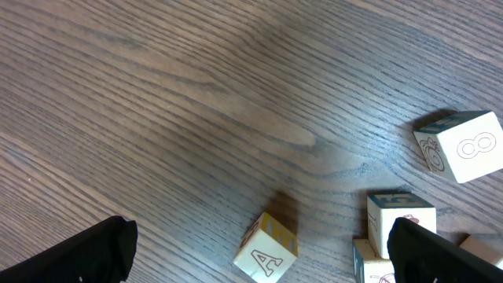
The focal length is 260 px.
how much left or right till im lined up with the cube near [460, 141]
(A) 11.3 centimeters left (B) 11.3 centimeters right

(B) 11.3 centimeters right

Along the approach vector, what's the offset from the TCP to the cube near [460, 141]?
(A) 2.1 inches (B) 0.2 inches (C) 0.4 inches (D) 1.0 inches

(A) 2.1 inches

